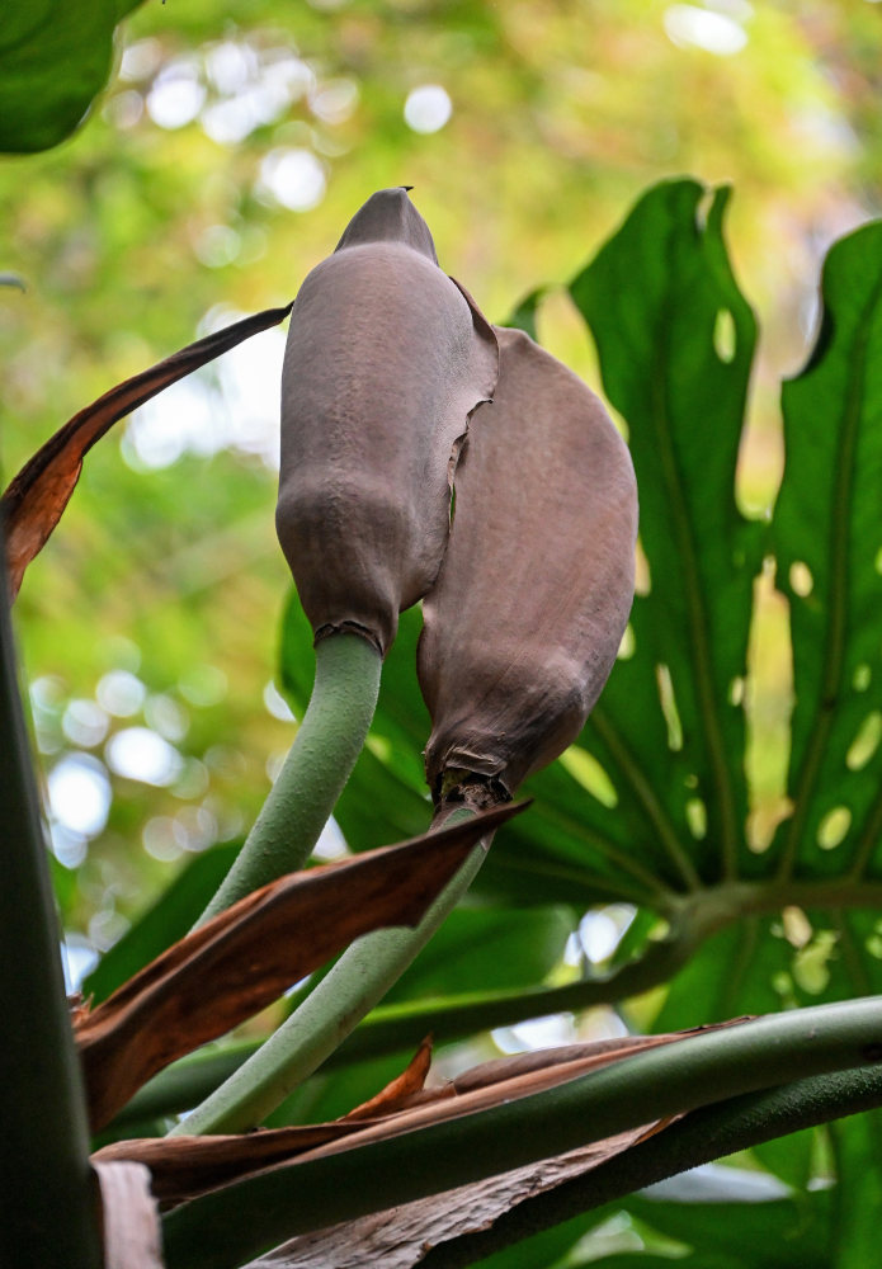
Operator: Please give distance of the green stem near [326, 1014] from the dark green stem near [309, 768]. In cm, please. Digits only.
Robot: 10.0
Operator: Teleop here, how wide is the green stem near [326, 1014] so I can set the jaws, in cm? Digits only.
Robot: 2.2
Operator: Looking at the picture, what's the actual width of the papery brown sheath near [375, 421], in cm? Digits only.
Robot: 7.7
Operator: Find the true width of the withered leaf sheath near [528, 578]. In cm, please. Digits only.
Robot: 8.2
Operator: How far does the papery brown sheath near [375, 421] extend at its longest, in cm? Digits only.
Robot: 18.7
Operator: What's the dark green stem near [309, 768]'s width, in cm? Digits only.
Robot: 2.5
